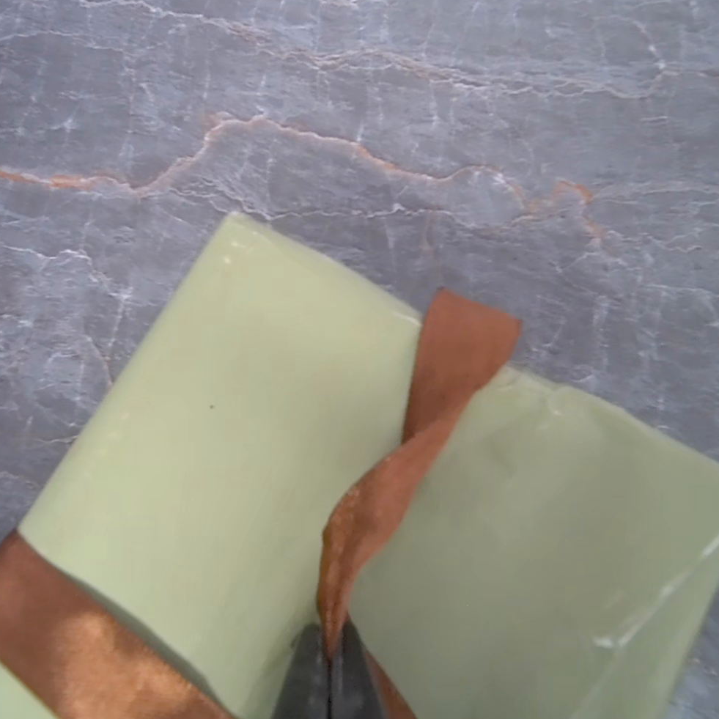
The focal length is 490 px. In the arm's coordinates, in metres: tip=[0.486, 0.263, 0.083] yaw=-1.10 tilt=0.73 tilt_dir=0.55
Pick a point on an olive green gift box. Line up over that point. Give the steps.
Olive green gift box: at (217, 445)
Spot straight below the gripper: (340, 601)
Error right in the image ≈ -0.025 m
Error up in the image ≈ 0.040 m
Image right, in the arm's axes = (cos(yaw), sin(yaw)) = (cos(-1.10), sin(-1.10)) = (0.454, -0.891)
Image up, in the arm's axes = (-sin(yaw), cos(yaw)) = (0.891, 0.454)
Move = error right × image right + error up × image up = -0.025 × (0.454, -0.891) + 0.040 × (0.891, 0.454) = (0.024, 0.040) m
Goal = tip + move = (0.486, 0.263) + (0.024, 0.040) = (0.510, 0.303) m
Distance to move = √(0.024² + 0.040²) = 0.047 m
Lined up before the move (within 0.02 m)? 0.047 ≥ 0.02, so no
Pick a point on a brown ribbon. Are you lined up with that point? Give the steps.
Brown ribbon: at (383, 483)
Spot straight below the gripper: (340, 601)
Error right in the image ≈ 0.011 m
Error up in the image ≈ 0.031 m
Image right, in the arm's axes = (cos(yaw), sin(yaw)) = (cos(-1.10), sin(-1.10)) = (0.454, -0.891)
Image up, in the arm's axes = (-sin(yaw), cos(yaw)) = (0.891, 0.454)
Move = error right × image right + error up × image up = 0.011 × (0.454, -0.891) + 0.031 × (0.891, 0.454) = (0.033, 0.004) m
Goal = tip + move = (0.486, 0.263) + (0.033, 0.004) = (0.519, 0.267) m
Distance to move = √(0.033² + 0.004²) = 0.033 m
Lined up (within 0.02 m)? 0.033 ≥ 0.02, so no
